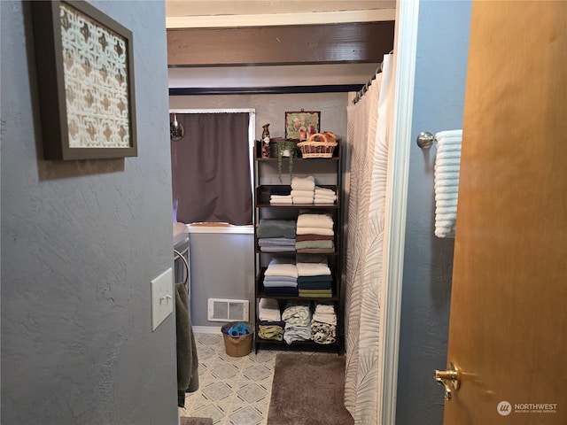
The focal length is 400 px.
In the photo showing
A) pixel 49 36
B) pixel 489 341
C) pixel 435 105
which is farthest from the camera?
pixel 435 105

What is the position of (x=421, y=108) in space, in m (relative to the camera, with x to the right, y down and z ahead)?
(0.50, -0.38, 1.43)

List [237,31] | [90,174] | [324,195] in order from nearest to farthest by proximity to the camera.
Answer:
[90,174] < [237,31] < [324,195]

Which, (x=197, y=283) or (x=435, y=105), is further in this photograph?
(x=197, y=283)

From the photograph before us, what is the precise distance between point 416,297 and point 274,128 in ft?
6.98

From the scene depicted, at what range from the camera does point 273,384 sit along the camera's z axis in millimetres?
2750

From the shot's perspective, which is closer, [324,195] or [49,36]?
[49,36]

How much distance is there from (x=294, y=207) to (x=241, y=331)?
108 cm

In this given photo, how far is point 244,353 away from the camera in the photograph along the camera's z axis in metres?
3.13

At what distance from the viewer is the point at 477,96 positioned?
2.90 feet

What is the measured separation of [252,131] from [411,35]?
6.75ft

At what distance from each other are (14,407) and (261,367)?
2.65 m

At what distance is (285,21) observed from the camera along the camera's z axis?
2.18 metres

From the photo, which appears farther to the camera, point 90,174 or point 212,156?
point 212,156

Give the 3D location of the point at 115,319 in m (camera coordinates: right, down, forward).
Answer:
(-0.32, 0.20, 0.76)

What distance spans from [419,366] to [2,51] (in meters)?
1.64

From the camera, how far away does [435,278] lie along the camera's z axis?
1.54 metres

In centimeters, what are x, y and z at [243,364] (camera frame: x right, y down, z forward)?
(-31, 116, 303)

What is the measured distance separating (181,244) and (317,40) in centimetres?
186

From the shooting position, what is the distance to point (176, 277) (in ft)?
10.5

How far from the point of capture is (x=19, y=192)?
503mm

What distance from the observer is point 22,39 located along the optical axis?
51 cm

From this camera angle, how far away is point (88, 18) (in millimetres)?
615
